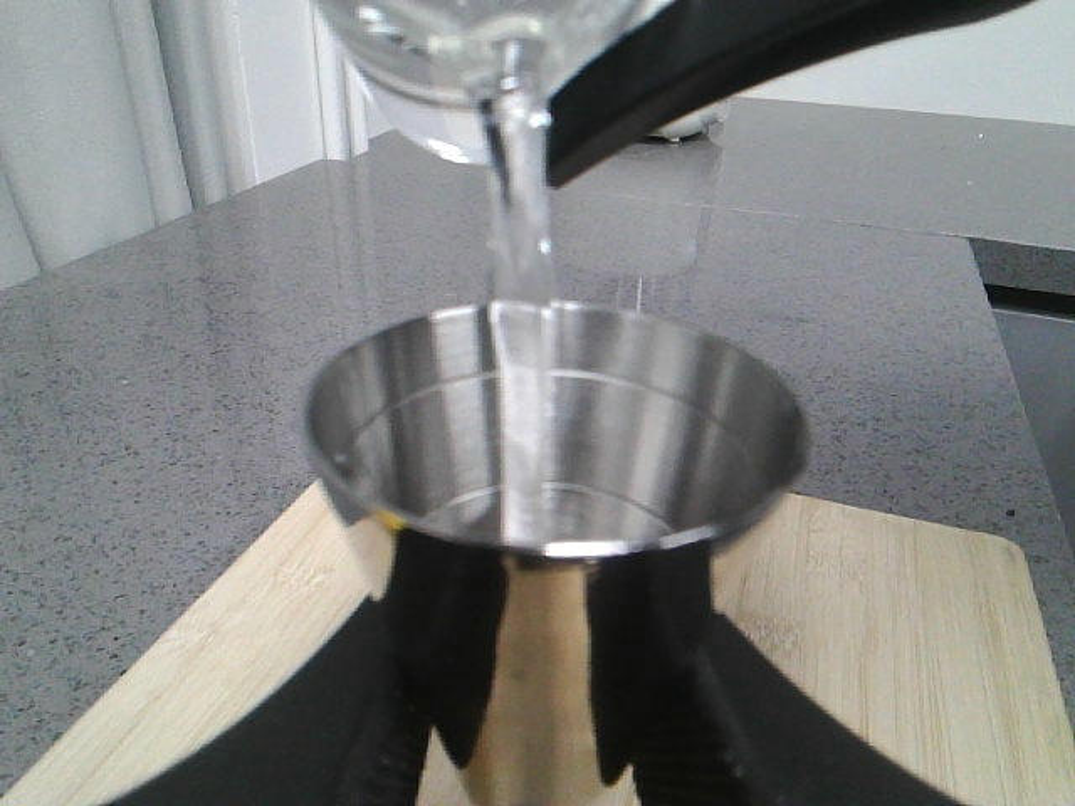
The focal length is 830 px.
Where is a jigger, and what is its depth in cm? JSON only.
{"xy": [543, 647], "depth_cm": 6.3}
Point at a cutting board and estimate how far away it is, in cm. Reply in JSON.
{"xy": [904, 622], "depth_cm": 28.9}
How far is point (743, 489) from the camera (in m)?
0.083
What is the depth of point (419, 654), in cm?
7.0
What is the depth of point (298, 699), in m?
0.075
